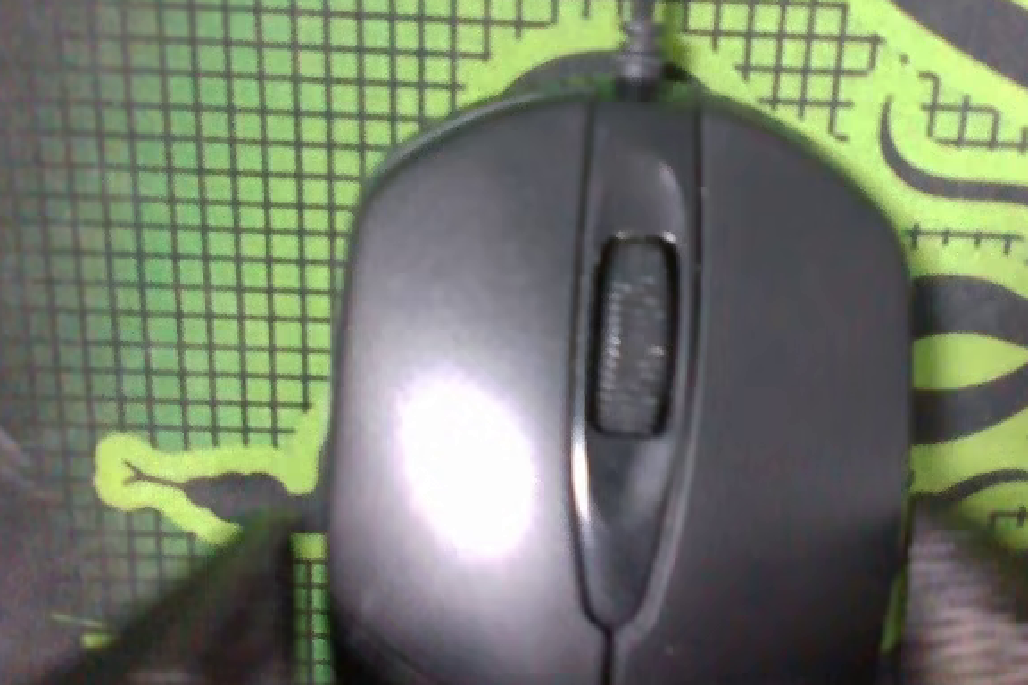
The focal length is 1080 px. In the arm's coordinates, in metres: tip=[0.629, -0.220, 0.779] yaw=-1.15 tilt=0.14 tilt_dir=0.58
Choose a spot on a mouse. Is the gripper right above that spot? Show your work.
Mouse: pixel (613, 445)
Going straight down, the gripper lands at: (584, 575)
Error right in the picture ≈ 0.002 m
Error up in the picture ≈ 0.021 m
Picture right, in the arm's axes = (cos(yaw), sin(yaw)) = (cos(-1.15), sin(-1.15)) = (0.408, -0.913)
Picture up, in the arm's axes = (-sin(yaw), cos(yaw)) = (0.913, 0.408)
Move = error right × picture right + error up × picture up = 0.002 × (0.408, -0.913) + 0.021 × (0.913, 0.408) = (0.020, 0.007) m
Target = tip + move = (0.629, -0.220) + (0.020, 0.007) = (0.649, -0.213) m
Distance to move = √(0.020² + 0.007²) = 0.021 m
Lined up (within 0.02 m)? 0.021 ≥ 0.02, so no
